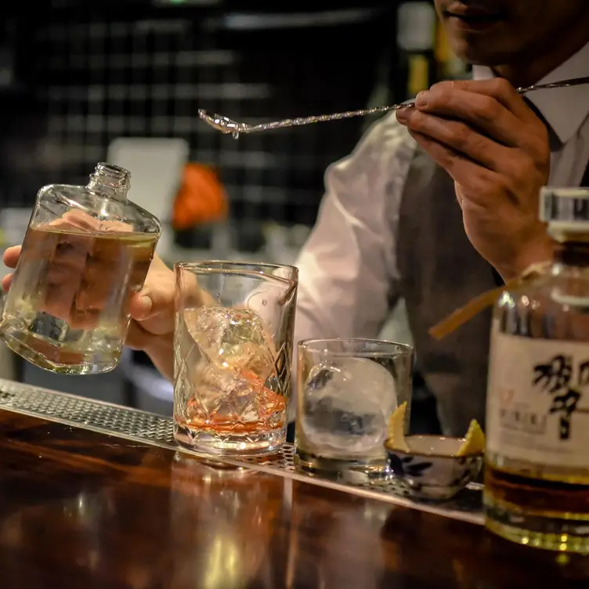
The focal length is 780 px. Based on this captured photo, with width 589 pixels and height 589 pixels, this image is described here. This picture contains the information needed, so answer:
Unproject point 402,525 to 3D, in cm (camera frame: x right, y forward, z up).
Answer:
(8, 56, -16)

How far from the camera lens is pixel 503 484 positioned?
1.71ft

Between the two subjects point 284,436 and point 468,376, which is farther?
point 468,376

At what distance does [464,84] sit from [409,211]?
514mm

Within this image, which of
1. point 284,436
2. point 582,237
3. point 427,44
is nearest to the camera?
point 582,237

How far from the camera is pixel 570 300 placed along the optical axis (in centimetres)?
51

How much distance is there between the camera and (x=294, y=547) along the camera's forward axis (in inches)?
20.1

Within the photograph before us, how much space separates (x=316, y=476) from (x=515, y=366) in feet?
0.75

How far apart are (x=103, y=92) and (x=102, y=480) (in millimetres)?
2764

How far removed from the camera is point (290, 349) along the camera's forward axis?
77 cm

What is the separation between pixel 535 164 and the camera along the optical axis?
86cm

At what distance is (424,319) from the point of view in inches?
52.0

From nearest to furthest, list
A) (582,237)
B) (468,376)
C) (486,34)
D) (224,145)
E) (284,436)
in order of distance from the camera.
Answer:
(582,237)
(284,436)
(486,34)
(468,376)
(224,145)

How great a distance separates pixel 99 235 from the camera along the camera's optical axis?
30.5 inches

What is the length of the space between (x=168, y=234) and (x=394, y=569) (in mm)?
2562

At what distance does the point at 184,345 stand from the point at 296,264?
27.9 inches

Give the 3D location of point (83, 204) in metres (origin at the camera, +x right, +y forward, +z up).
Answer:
(-0.22, 0.81, 0.09)

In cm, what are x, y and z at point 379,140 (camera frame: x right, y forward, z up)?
(15, 137, 27)

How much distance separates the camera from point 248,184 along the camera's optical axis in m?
2.88

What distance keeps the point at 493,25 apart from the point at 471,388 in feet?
1.83

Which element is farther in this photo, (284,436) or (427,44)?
(427,44)

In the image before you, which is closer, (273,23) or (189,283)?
(189,283)
